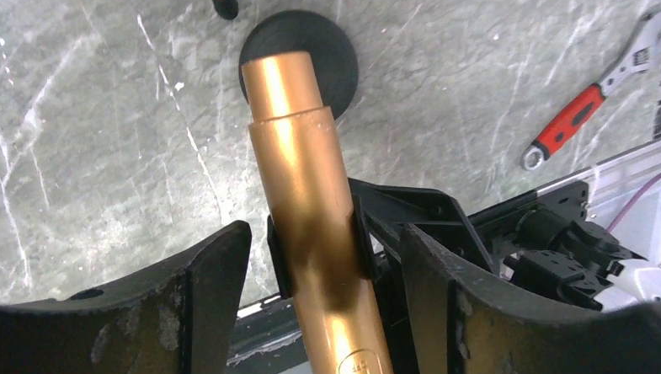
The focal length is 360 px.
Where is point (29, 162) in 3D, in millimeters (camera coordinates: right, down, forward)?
(-263, -22, 320)

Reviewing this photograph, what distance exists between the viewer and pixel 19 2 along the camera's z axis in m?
0.280

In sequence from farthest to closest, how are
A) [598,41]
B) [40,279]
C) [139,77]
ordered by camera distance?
[598,41] > [40,279] > [139,77]

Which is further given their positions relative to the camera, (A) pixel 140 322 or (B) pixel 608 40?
(B) pixel 608 40

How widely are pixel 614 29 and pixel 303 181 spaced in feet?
1.661

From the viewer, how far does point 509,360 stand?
56 mm

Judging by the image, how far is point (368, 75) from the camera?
37.2 centimetres

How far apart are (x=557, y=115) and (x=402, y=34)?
24.3 centimetres

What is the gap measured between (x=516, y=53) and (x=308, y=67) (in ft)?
1.218

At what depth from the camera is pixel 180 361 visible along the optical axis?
8.7 centimetres

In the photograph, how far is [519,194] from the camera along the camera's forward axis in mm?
487

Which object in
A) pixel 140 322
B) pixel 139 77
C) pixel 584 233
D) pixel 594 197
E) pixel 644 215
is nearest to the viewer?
pixel 140 322

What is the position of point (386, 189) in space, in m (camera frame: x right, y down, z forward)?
(0.031, 0.001, 0.200)

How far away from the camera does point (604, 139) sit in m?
0.493

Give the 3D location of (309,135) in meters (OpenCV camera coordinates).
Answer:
(-0.007, -0.018, 0.126)

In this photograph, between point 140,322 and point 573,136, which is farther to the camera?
point 573,136

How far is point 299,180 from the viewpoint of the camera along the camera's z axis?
128 millimetres

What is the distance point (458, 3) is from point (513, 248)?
12.98 inches

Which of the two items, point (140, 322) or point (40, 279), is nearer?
point (140, 322)

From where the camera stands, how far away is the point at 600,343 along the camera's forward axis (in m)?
0.040

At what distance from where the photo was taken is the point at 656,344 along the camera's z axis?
3.3 centimetres

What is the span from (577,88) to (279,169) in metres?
0.476

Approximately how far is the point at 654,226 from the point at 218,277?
0.757 metres
